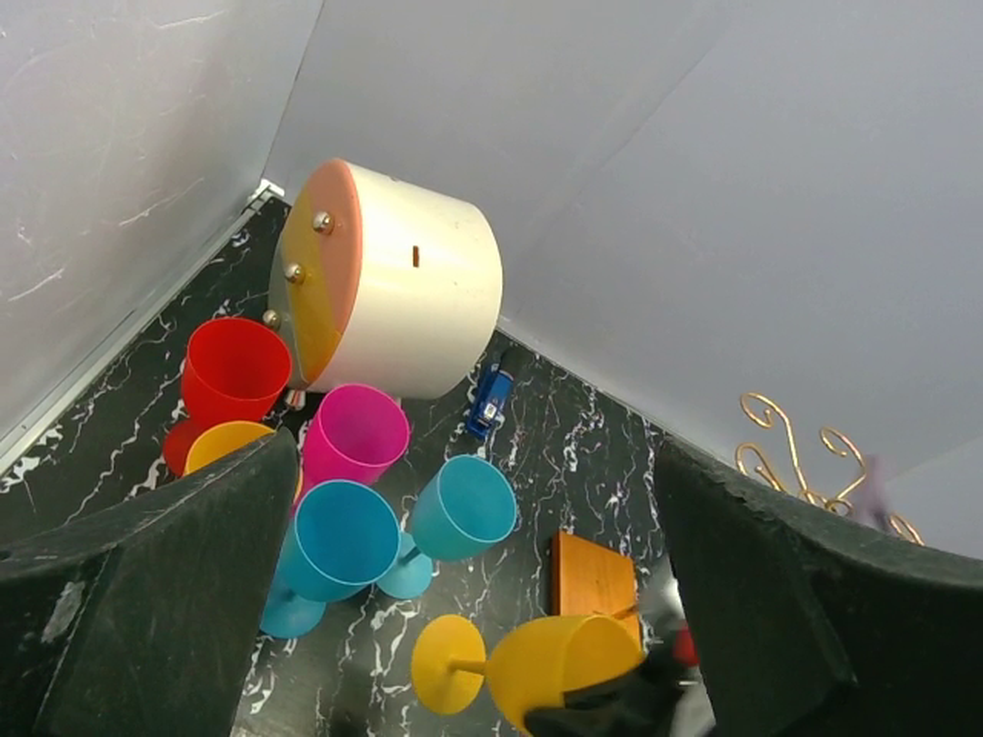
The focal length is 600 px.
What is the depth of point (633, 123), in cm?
77.7
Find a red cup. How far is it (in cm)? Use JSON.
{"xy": [237, 367], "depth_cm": 53.7}
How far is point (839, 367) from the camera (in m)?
0.964
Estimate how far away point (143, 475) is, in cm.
55.7
